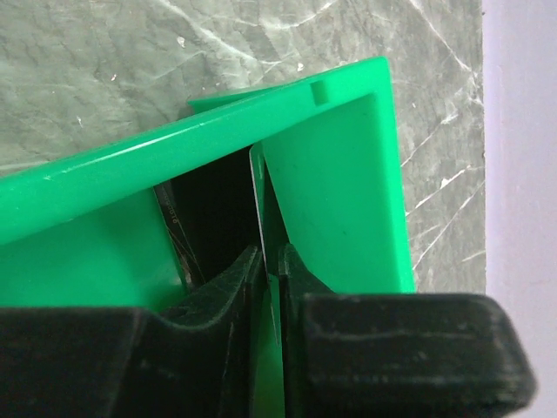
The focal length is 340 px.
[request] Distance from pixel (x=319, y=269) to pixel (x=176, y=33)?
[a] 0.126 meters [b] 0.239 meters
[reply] a
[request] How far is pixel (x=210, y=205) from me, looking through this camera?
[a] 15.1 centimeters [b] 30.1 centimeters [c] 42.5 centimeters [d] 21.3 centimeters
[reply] a
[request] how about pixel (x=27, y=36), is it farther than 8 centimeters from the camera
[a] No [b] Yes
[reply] b
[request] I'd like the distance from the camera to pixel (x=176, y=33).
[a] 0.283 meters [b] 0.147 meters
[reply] b
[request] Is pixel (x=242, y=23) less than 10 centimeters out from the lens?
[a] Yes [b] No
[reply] b
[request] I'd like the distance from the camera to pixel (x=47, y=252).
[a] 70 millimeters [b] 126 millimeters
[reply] b
